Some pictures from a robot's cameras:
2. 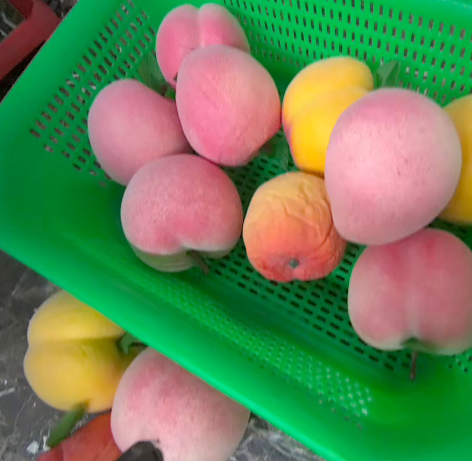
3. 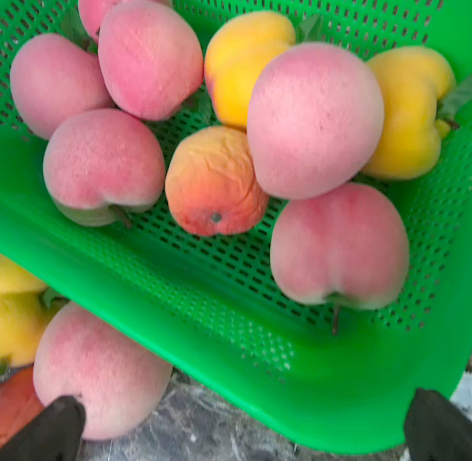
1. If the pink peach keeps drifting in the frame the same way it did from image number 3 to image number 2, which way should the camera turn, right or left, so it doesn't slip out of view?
right
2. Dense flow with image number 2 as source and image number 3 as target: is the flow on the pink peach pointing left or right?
left
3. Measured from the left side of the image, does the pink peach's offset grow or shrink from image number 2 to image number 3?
shrink
